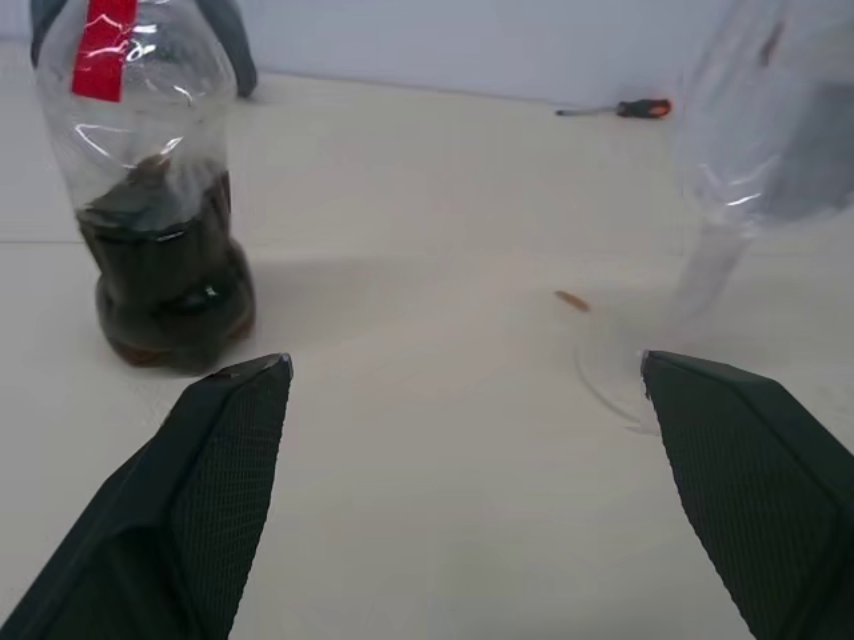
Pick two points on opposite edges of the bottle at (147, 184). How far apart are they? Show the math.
Real span: about 5.3 cm
Endpoints: (69, 191), (228, 177)
Apparent span = sqrt((228 - 69)^2 + (191 - 177)^2) = 160 px
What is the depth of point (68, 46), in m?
0.15
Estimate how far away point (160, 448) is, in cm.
6.4
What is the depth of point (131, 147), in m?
0.16
